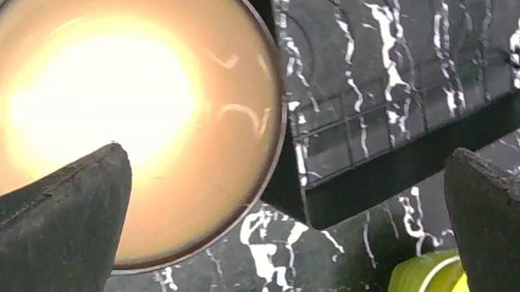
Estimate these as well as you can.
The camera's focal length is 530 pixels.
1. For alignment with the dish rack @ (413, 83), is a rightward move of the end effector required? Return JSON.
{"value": true}
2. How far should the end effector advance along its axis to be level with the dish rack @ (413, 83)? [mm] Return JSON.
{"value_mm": 184}
